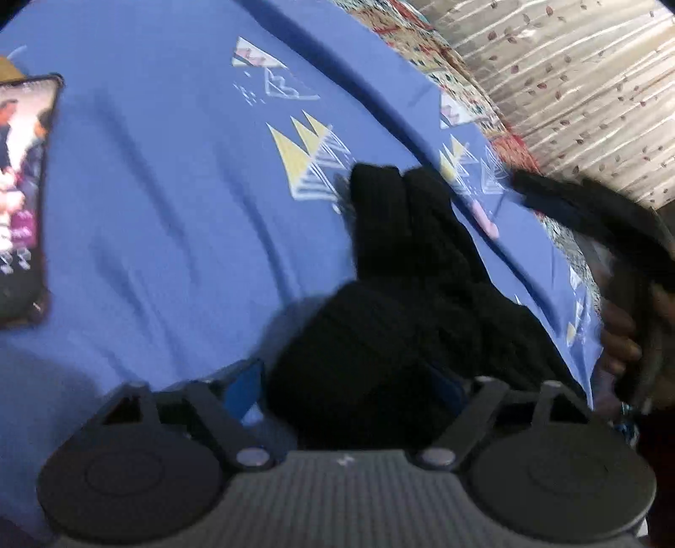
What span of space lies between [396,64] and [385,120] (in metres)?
0.136

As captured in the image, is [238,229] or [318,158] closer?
[238,229]

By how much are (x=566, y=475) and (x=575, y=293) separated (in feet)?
2.877

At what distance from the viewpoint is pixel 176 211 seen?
142mm

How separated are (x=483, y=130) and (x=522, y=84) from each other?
785 millimetres

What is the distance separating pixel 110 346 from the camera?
10.1 cm

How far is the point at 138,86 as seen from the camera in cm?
14.7

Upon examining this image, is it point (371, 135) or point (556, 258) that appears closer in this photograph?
point (371, 135)

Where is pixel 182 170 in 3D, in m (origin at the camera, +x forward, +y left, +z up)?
(0.152, 0.093, 0.068)

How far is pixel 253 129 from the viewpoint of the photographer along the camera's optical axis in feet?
0.687

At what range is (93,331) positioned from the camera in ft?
0.322

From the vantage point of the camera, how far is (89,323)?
9.8 centimetres

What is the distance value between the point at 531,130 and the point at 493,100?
213 mm

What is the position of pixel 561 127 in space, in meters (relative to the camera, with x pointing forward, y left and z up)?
(0.983, -0.928, 0.697)

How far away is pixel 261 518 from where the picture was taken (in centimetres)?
4.2

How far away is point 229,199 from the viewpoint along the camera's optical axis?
169 mm

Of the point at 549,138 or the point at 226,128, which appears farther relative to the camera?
the point at 549,138
